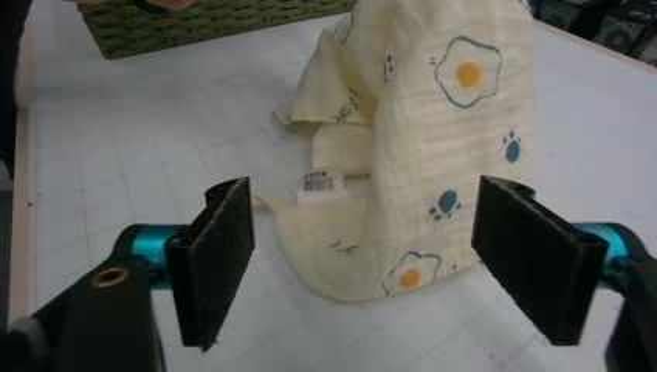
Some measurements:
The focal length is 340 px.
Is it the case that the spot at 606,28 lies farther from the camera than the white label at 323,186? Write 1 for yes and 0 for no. 1
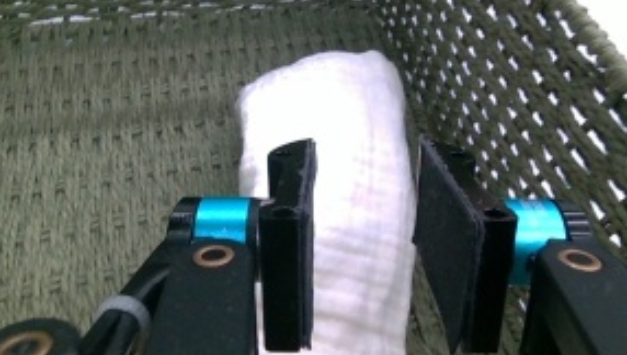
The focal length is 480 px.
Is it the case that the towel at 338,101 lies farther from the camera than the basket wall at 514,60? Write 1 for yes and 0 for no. 1
